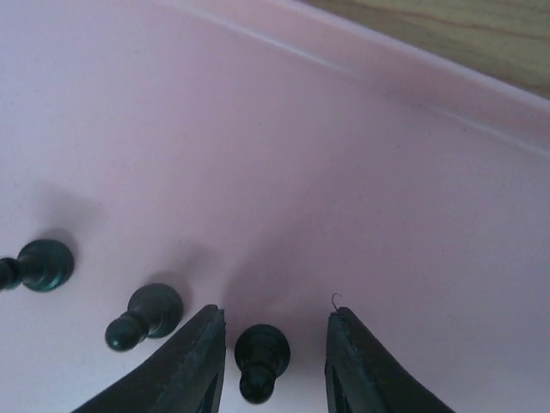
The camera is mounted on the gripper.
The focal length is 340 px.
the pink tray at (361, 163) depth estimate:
0.10 m
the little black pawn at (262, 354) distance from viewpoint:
0.09 m
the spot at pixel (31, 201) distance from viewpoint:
0.10 m
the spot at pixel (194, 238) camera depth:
0.10 m
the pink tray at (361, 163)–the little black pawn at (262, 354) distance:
0.06 m
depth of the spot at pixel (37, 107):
0.10 m
